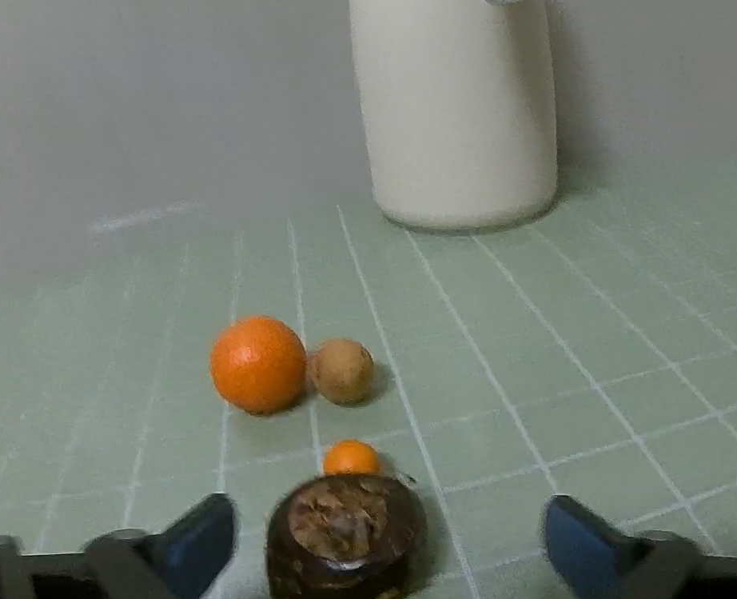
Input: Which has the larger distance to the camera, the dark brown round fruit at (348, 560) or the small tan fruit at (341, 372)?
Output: The small tan fruit
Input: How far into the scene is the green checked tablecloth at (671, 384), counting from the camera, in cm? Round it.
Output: About 22 cm
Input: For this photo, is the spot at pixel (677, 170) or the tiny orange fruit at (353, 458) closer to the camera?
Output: The tiny orange fruit at (353, 458)
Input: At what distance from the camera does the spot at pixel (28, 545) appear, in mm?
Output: About 190 mm
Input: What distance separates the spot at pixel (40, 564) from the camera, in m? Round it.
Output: About 0.08 m
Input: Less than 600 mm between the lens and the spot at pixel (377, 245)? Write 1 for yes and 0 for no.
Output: 1
